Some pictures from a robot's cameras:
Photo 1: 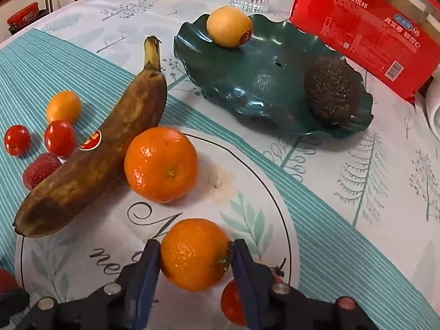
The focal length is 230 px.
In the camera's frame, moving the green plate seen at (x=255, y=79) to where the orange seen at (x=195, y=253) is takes 2.5 inches left, 5.6 inches down and 4.3 inches back.
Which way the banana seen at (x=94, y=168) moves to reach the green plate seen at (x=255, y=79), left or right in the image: right.
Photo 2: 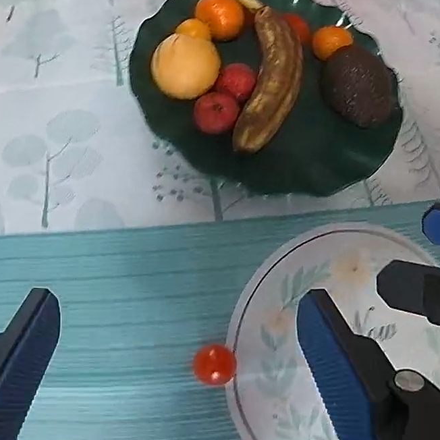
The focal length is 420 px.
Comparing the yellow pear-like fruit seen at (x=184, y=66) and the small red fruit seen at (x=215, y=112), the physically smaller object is the small red fruit.
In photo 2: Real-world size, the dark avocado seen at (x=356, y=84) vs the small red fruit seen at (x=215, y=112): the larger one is the dark avocado.
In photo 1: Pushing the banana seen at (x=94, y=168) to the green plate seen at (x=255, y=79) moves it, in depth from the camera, farther
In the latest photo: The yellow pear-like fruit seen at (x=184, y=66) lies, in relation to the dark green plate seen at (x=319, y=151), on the left side of it in the image.
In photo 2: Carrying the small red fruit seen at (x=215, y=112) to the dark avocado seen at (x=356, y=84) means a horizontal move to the right in the frame.
